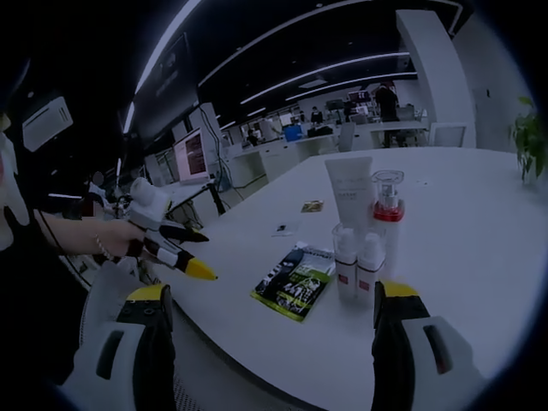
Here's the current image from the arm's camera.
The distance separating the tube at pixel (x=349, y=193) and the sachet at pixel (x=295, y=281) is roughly 17.6 cm.
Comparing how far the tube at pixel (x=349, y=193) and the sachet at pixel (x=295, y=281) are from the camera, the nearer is the tube.
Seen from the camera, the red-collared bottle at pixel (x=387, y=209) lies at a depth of 17.5 cm.
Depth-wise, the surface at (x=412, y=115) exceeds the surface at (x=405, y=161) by 180.4 cm.
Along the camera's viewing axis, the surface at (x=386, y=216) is 17.4 cm out.
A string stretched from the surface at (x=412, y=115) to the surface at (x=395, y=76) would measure 262.8 cm.
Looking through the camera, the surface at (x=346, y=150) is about 191.7 cm away.
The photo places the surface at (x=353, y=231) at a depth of 18.5 cm.
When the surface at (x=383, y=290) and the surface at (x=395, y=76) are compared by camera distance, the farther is the surface at (x=395, y=76).
